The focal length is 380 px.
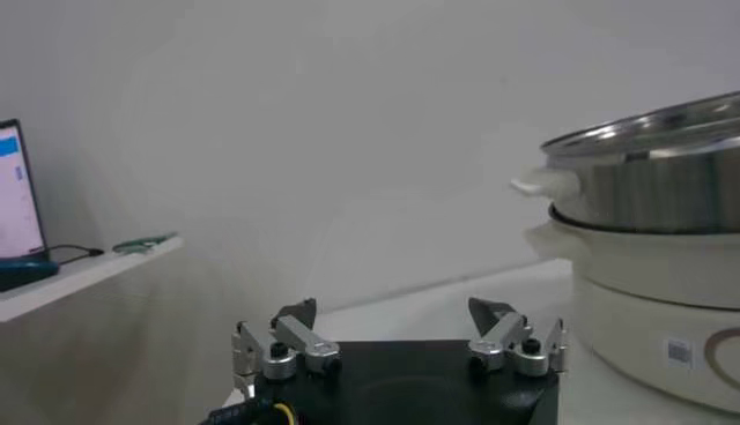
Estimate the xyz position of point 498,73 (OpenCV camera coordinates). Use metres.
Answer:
(0.208, -0.237, 0.629)

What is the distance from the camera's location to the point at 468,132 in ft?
2.13

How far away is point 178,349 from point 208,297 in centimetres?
13.3

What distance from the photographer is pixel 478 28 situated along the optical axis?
61.9 centimetres

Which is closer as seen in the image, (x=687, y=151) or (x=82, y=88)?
(x=687, y=151)

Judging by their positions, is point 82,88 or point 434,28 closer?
point 434,28

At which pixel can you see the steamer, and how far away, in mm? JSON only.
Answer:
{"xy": [659, 162], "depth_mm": 264}

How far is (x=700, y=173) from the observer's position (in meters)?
0.25

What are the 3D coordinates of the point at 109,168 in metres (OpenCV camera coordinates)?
(-0.500, -0.091, 0.711)

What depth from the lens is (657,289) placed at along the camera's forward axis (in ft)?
0.96

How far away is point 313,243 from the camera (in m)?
0.70

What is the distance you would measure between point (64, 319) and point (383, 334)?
681mm

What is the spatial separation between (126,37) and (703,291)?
34.14 inches

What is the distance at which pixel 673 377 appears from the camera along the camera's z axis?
29.7cm

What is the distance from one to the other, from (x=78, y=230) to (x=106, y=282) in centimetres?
11.5

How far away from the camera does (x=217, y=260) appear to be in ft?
2.38

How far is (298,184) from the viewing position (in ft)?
2.26

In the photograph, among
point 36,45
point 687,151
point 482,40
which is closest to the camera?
point 687,151
